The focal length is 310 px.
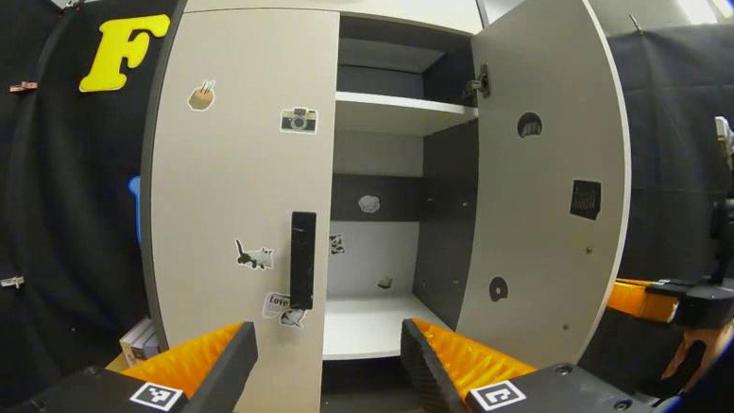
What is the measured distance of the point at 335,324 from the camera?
0.596 m

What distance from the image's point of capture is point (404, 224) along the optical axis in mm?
797

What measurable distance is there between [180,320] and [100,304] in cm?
64.2

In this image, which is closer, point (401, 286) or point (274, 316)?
point (274, 316)

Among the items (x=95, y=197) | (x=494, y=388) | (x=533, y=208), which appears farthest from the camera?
(x=95, y=197)

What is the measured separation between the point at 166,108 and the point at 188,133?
0.191 feet

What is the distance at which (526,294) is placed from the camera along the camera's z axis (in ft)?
1.124

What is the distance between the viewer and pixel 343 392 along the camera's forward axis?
594 mm

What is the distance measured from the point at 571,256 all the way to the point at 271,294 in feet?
1.266

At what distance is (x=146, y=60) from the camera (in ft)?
2.013

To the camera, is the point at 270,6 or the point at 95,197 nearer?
the point at 270,6

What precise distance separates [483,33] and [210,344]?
1.858ft

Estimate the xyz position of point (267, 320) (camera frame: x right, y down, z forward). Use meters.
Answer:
(-0.140, 0.195, 0.400)

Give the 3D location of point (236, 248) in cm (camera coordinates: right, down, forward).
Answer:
(-17.5, 6.7, 37.9)

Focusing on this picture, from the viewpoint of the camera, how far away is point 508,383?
0.254 feet

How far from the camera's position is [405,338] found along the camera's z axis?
14.5cm

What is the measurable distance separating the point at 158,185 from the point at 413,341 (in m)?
0.386

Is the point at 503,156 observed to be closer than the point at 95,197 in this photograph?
Yes

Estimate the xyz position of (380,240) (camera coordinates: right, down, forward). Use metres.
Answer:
(0.036, 0.102, 0.794)

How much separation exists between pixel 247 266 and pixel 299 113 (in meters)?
0.248

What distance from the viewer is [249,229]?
1.249 ft

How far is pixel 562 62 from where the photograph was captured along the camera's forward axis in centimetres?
25.7

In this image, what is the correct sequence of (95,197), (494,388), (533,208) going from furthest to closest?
(95,197) → (533,208) → (494,388)
